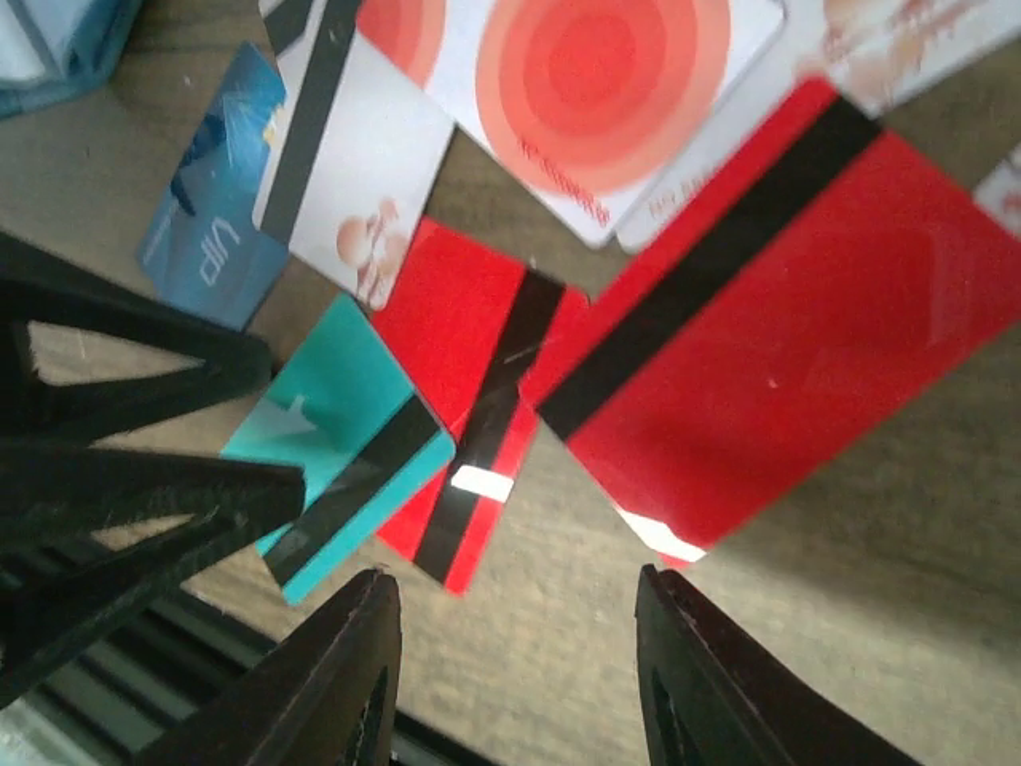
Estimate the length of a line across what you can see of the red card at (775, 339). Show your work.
Physical size ≈ 8.5 cm
Endpoints: (618, 503), (937, 172)
Size in the image = √((937 − 618)² + (503 − 172)²) = 460 px
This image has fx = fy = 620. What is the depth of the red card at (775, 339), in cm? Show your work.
Depth = focal length × physical size / size in the image = 620 × 8.5 / 460 = 11.5 cm
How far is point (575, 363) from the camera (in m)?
0.138
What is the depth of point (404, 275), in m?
0.157
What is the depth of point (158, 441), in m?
0.218
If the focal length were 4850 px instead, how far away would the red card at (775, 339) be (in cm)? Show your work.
Depth = focal length × physical size / size in the image = 4850 × 8.5 / 460 = 89.6 cm
